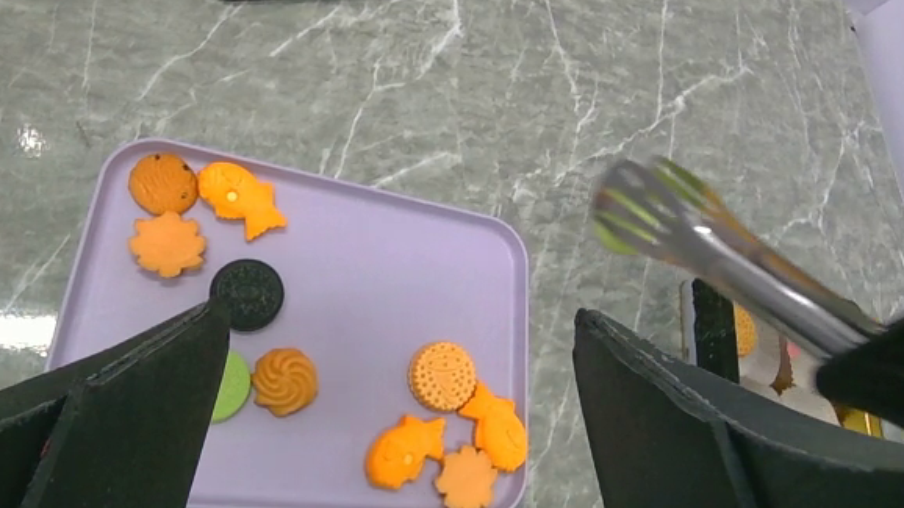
Who is nearer to the camera, the purple tray or the green cookie located at (235, 383)?
Answer: green cookie
Estimate how far from the lens the orange cookie located at (163, 180) is. (Unit: inches)
Answer: 15
